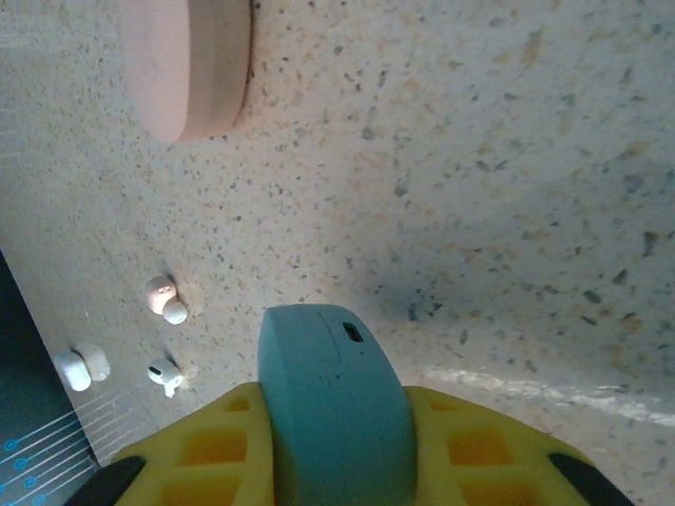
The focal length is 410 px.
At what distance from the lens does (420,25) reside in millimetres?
91

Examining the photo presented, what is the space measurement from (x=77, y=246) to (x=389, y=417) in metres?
0.338

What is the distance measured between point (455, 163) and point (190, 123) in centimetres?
8.0

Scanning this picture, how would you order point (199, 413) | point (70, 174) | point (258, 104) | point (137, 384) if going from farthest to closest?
1. point (137, 384)
2. point (70, 174)
3. point (258, 104)
4. point (199, 413)

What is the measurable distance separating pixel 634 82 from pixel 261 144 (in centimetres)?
10.4

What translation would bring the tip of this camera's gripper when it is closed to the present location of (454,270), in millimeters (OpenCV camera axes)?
(28, -31, 14)

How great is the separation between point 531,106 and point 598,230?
2.8cm

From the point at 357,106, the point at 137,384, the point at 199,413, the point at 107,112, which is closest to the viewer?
the point at 199,413

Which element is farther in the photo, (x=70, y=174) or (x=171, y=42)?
(x=70, y=174)

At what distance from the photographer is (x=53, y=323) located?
52.8cm

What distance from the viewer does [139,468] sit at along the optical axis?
6.2 centimetres

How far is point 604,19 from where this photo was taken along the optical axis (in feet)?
0.229

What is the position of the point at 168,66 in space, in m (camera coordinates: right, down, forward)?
(-0.049, -0.054, 0.117)

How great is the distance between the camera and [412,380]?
0.130m

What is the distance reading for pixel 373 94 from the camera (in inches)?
4.12

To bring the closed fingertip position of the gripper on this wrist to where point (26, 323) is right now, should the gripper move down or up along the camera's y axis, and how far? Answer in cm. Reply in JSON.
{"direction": "down", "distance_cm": 7.6}

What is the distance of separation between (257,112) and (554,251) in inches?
3.88

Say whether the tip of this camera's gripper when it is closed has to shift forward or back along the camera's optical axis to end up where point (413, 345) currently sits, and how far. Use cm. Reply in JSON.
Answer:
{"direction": "forward", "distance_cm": 3.1}

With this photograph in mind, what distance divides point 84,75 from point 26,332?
65.2 cm

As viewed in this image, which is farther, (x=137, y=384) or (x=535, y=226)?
(x=137, y=384)

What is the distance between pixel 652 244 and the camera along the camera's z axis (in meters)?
0.076

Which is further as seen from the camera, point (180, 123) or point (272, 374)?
point (180, 123)

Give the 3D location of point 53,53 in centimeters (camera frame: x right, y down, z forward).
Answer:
(-16.2, -11.6, 23.2)

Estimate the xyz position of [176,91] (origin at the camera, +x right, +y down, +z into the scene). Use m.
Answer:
(-0.047, -0.048, 0.119)

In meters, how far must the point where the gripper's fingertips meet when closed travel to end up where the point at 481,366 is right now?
0.041

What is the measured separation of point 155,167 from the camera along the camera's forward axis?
0.641 ft

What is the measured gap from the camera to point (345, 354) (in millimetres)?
84
